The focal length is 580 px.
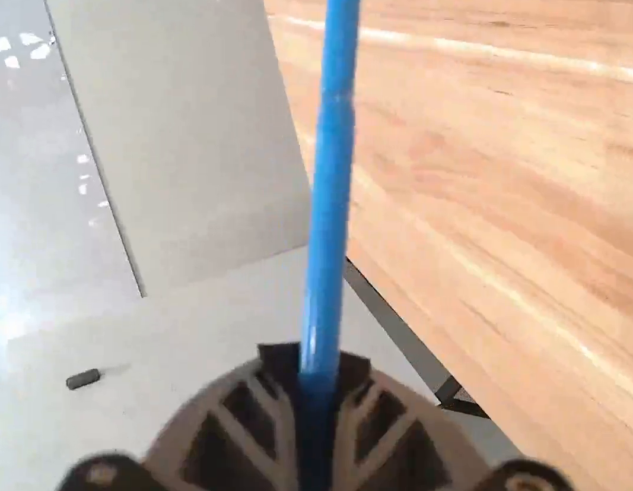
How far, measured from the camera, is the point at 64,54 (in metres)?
2.257

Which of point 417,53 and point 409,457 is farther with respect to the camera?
point 417,53

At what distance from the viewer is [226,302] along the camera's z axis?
8.171 ft

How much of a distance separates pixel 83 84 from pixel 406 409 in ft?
8.337

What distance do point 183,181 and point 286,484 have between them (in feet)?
8.725

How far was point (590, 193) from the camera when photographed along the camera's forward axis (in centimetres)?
27.8

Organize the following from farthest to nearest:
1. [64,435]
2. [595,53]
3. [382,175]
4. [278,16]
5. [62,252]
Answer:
[62,252]
[64,435]
[278,16]
[382,175]
[595,53]

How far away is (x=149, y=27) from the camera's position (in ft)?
7.657

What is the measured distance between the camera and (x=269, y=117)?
2659 millimetres

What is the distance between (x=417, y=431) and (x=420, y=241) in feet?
1.379

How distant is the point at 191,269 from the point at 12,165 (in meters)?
0.947

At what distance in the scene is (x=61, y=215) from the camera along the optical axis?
251.3cm

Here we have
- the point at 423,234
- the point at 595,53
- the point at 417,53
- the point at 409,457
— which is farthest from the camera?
the point at 423,234

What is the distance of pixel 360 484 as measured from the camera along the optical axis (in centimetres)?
8.2

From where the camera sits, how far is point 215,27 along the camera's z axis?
2.420 meters

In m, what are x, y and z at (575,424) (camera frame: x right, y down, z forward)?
(0.164, 0.114, 0.358)

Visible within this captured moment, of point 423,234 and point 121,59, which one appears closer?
point 423,234

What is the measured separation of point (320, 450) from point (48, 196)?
2639mm

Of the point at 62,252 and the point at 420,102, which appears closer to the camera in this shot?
the point at 420,102

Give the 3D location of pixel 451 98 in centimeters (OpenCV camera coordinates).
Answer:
(9.0, -9.7, 37.5)

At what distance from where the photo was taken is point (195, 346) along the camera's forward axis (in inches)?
88.63

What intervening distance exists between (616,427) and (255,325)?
2050 millimetres

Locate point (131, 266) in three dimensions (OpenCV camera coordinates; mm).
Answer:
(-876, 107, 2722)
